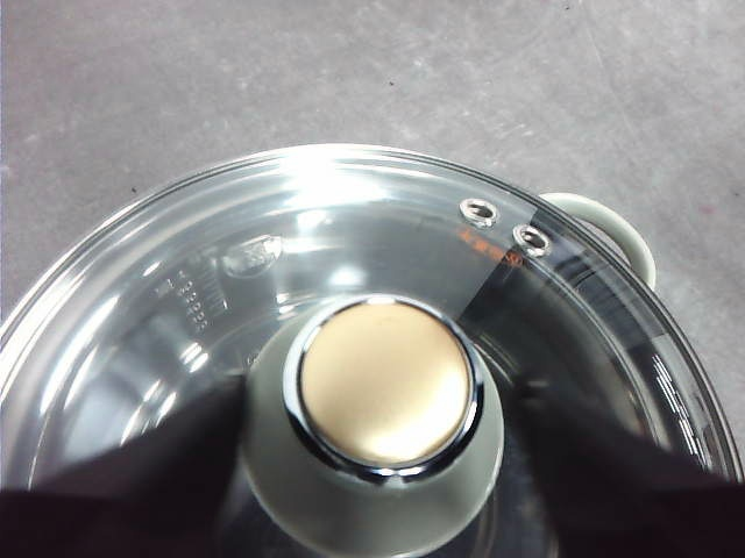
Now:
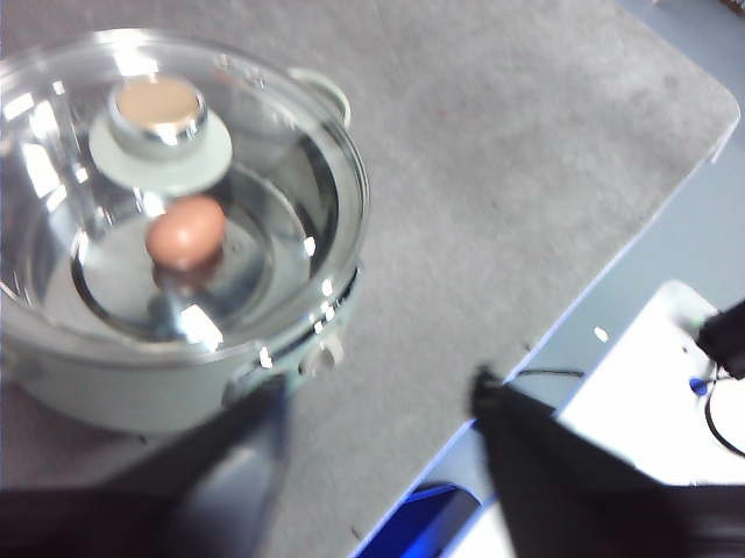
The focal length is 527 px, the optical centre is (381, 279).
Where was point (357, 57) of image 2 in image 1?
[580, 129]
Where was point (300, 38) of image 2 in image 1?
[503, 105]
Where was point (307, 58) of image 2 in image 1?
[513, 133]
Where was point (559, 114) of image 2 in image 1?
out of view
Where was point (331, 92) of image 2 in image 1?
[615, 235]
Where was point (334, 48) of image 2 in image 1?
[548, 116]
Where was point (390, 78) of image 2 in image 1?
[627, 158]
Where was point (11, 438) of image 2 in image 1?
out of view
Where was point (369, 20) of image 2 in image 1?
[592, 74]
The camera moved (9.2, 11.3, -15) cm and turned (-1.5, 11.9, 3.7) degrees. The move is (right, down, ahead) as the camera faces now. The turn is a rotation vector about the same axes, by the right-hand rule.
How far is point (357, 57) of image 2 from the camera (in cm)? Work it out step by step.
In image 1: (580, 129)
Lens distortion: small
Without the rotation = (580, 129) rotated by (1.5, -11.9, -3.7) degrees = (454, 114)
Disparity in x = 454 - 357 = 97 px
Pixels from centre = 454 - 381 = 73 px
Depth = (focal length * move right - pixels from centre * move ahead) / disparity = (527 * 9.2 - 73 * (-15)) / 97 = (4848.4 - (-1095)) / 97 = 5943.4 / 97 = 61.3 cm
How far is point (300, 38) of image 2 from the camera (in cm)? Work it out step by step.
In image 1: (503, 105)
Lens distortion: small
Without the rotation = (503, 105) rotated by (1.5, -11.9, -3.7) degrees = (380, 90)
Disparity in x = 380 - 300 = 80 px
Pixels from centre = 380 - 381 = -1 px
Depth = (focal length * move right - pixels from centre * move ahead) / disparity = (527 * 9.2 - (-1) * (-15)) / 80 = (4848.4 - 15) / 80 = 4833.4 / 80 = 60.4 cm
